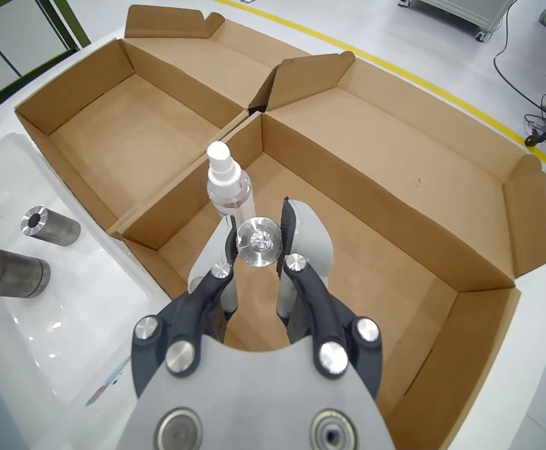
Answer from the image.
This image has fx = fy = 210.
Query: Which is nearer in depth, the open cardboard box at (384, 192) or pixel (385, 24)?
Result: open cardboard box at (384, 192)
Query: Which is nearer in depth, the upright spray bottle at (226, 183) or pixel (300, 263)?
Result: pixel (300, 263)
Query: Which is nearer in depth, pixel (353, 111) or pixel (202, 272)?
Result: pixel (202, 272)
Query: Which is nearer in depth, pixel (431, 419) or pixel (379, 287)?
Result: pixel (431, 419)
